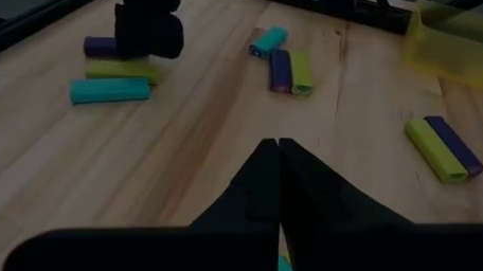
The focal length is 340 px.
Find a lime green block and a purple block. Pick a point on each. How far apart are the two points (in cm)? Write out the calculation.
Lime green block: pixel (448, 168), depth: about 32.5 cm
Purple block: pixel (460, 149), depth: about 34.9 cm
Gap in the image plane: about 3.0 cm
Depth gap = 34.9 - 32.5 = 2.4 cm
Total distance = sqrt(gap in the image plane^2 + depth gap^2) = sqrt(3.0^2 + 2.4^2) = 3.8 cm
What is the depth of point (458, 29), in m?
0.55
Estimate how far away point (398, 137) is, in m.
0.37
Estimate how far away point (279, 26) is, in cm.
54.0
